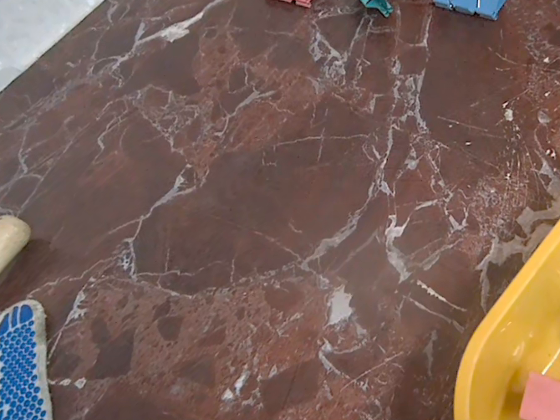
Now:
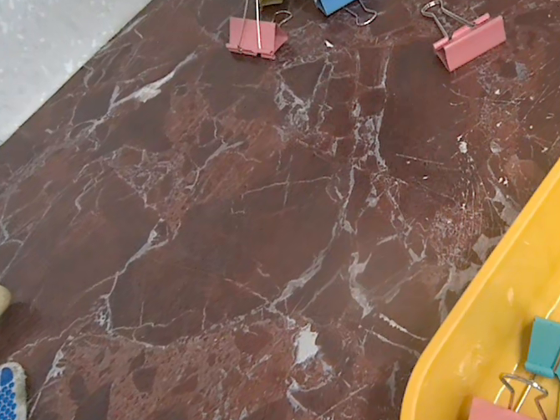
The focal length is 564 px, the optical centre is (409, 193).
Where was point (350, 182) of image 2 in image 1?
[388, 142]
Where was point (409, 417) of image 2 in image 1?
[464, 390]
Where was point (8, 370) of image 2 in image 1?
[27, 307]
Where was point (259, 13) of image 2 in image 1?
out of view
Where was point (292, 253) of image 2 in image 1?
[326, 211]
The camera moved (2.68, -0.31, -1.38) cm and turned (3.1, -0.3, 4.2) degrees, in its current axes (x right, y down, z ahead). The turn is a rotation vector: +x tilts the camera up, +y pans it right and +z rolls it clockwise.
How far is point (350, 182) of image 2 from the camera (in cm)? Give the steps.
Same point in image 1: (388, 142)
Lens distortion: small
Corrected for the turn = (388, 142) rotated by (-3.1, 0.3, -4.2) degrees = (388, 174)
Disparity in x = 388 - 350 = 38 px
Pixels from centre = 388 - 409 = -21 px
Depth = (focal length * move right - pixels from centre * move ahead) / disparity = (564 * 2.68 - (-21) * (-1.38)) / 38 = (1511.52 - 28.98) / 38 = 1482.54 / 38 = 39.0 cm
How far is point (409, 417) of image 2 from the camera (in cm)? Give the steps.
Same point in image 1: (464, 390)
Lens distortion: small, but non-square pixels can throw off triangulation
Estimated depth ~ 21.8 cm
